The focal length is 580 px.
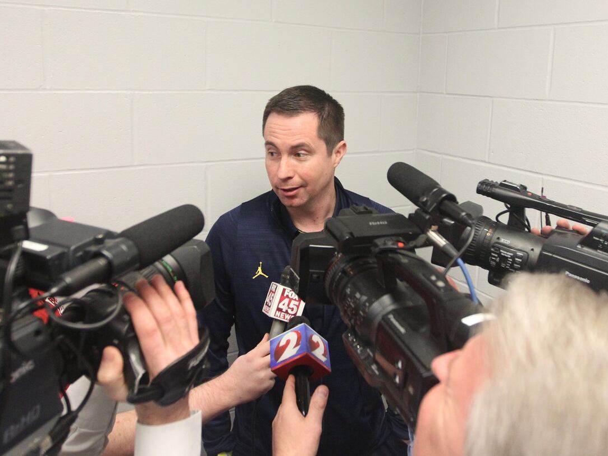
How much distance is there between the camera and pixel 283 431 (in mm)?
1121

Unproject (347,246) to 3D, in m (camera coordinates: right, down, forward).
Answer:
(0.08, 0.03, 1.04)

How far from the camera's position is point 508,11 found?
2166mm

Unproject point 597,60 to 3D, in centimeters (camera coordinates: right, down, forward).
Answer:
(95, -55, 185)

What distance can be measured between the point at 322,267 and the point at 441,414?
53cm

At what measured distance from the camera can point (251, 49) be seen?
6.98 feet

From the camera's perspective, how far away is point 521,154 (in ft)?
7.02

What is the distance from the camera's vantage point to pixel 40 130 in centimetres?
182

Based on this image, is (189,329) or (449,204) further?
(449,204)

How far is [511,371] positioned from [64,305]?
1.98ft

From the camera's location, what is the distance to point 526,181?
7.00 feet

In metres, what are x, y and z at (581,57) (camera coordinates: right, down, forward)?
(0.93, -0.57, 1.90)

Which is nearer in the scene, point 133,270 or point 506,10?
point 133,270

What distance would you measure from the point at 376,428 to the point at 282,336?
2.37 ft

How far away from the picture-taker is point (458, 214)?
3.39 feet

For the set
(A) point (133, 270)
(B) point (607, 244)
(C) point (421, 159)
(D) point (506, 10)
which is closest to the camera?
(A) point (133, 270)

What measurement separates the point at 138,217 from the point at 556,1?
1630 millimetres

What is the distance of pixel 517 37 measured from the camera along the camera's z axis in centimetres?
213

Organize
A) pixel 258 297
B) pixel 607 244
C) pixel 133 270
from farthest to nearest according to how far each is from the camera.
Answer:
pixel 258 297
pixel 607 244
pixel 133 270

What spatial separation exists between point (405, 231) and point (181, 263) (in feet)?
1.31

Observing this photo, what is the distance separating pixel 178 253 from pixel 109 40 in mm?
1214

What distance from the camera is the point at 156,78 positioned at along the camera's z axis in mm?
1970

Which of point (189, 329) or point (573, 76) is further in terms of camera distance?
point (573, 76)
